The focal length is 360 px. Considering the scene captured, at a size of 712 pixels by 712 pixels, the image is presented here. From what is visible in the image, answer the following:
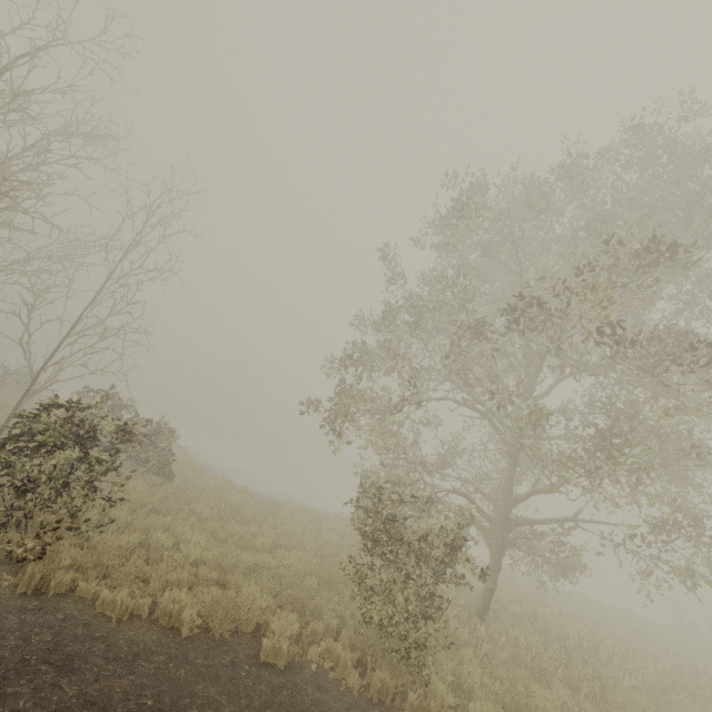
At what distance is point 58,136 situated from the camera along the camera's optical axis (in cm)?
1178

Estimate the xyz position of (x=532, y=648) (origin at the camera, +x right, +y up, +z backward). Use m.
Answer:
(4.20, -6.95, -8.48)

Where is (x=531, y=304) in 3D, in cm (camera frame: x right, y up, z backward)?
(330, 97, -671)

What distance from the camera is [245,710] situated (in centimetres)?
465

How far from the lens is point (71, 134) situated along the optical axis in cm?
1122

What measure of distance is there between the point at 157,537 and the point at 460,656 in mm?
6840

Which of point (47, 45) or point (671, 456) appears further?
point (671, 456)

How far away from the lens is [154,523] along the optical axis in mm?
8352

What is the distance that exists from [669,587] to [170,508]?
1302 centimetres

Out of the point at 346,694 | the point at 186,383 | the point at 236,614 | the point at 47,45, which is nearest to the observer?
the point at 346,694

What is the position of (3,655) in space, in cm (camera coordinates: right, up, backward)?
(-416, -354, -420)

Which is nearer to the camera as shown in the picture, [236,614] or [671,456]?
[236,614]

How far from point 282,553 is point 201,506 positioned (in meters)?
3.38

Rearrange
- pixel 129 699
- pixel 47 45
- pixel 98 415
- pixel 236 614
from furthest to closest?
pixel 47 45
pixel 98 415
pixel 236 614
pixel 129 699

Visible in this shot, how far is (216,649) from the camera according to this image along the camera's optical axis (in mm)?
5641

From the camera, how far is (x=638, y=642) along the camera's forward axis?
12914mm

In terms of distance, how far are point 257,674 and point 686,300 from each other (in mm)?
12742

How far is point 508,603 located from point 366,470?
6.58 metres

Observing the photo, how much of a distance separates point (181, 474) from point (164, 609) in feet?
36.3

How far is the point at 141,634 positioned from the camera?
17.6 feet

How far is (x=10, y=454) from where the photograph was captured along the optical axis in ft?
20.2

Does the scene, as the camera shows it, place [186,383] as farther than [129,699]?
Yes
